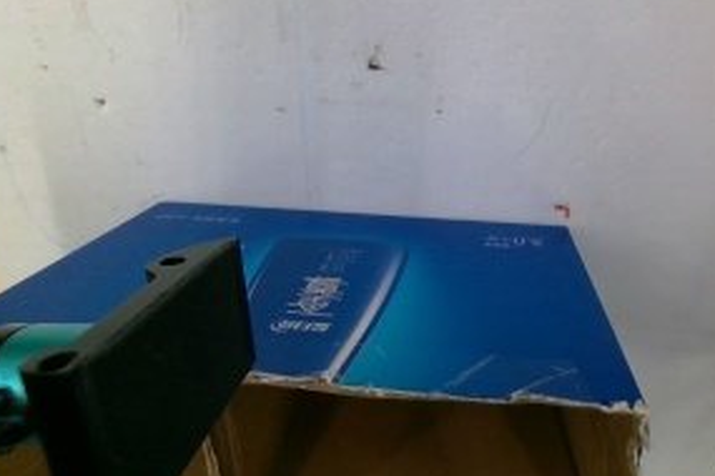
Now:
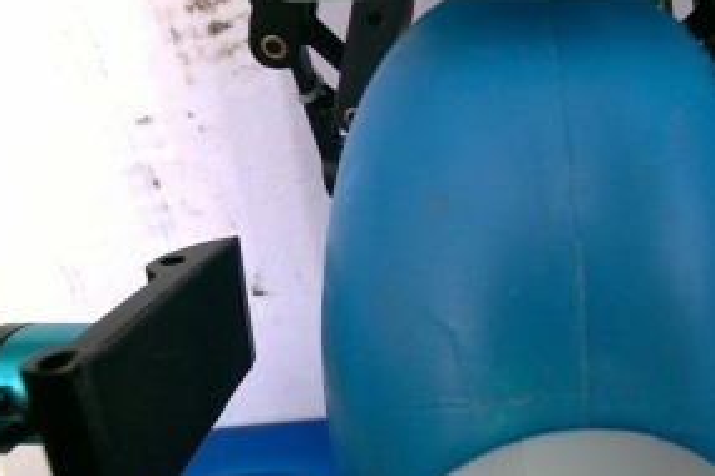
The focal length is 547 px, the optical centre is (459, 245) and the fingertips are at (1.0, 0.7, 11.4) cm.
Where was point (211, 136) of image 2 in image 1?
out of view
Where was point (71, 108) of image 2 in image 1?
out of view
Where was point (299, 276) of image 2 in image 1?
[419, 57]
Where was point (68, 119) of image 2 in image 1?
out of view
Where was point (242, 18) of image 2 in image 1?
out of view
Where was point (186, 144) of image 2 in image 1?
out of view
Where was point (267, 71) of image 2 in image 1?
out of view
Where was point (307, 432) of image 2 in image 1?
[408, 222]
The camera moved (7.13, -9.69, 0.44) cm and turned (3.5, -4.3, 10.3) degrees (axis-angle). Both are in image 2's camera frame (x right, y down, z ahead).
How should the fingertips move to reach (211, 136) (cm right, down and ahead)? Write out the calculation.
Same point in image 1: out of view, so can't triangulate
Estimated depth ≈ 27.0 cm
Right of the camera = (x - centre x) * depth / focal length = (211 - 459) * 27.0 / 547 = -12.2 cm
Down from the camera = (y - centre y) * depth / focal length = (136 - 245) * 27.0 / 547 = -5.4 cm
Offset = (right, down, depth) - fingertips = (-12.2, -5.4, 27.0) - (1.0, 0.7, 11.4) = (-13.2, -6.1, 15.6) cm
Would closing now pinch that exact spot? no
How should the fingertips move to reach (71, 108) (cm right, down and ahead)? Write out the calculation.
Same point in image 1: out of view, so can't triangulate
Estimated depth ≈ 26.5 cm
Right of the camera ≈ -19.0 cm
Down from the camera ≈ -6.7 cm
Offset = (right, down, depth) - fingertips = (-19.0, -6.7, 26.5) - (1.0, 0.7, 11.4) = (-20.0, -7.4, 15.1) cm
Would closing now pinch that exact spot? no
